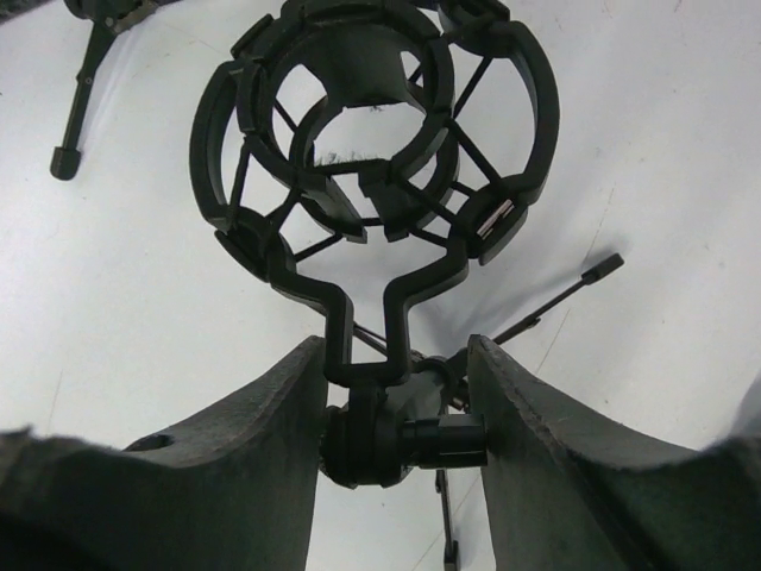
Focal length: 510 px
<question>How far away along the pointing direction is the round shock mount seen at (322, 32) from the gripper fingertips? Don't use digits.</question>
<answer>Five centimetres.</answer>
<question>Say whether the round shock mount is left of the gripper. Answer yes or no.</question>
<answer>Yes.</answer>
